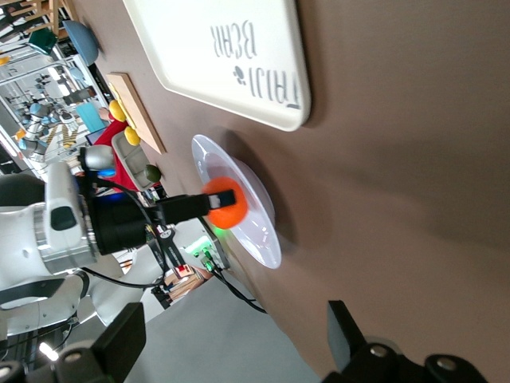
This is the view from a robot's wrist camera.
Is the plate at x=256, y=233 beyond where the jaws end up after a 5 inches advance along their pointing direction? Write 1 for yes and 0 for no.

1

Based on this wrist cam shot, is the plate at x=256, y=233 left of where the TCP is now? Write 1 for yes and 0 for no.

0

